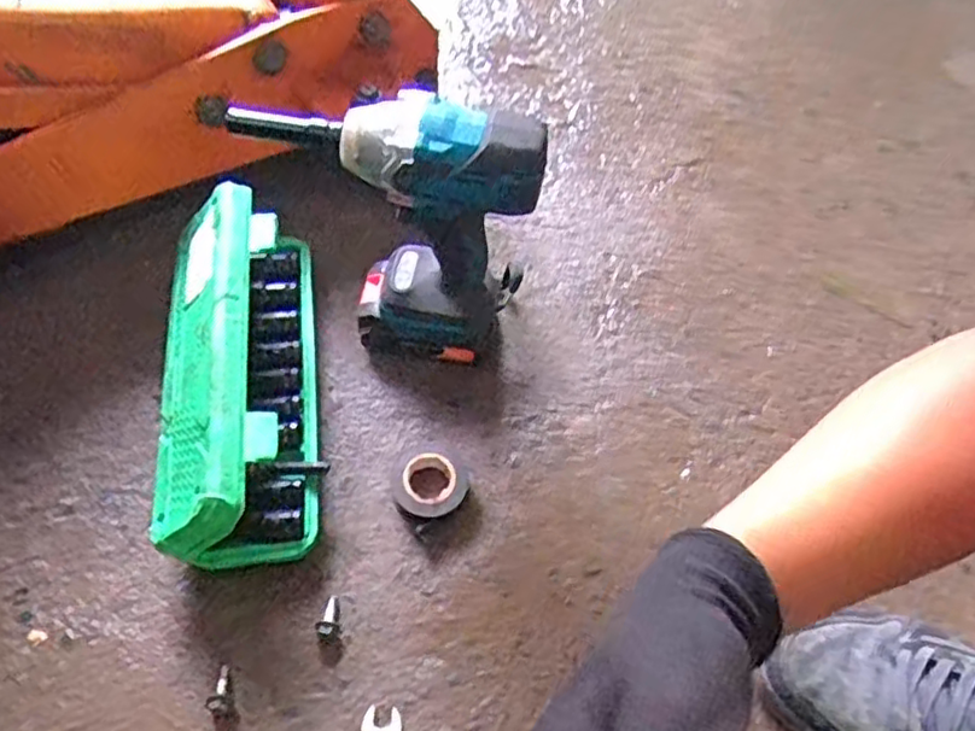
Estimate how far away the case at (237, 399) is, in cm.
57.3
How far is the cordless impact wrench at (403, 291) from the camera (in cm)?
56.7
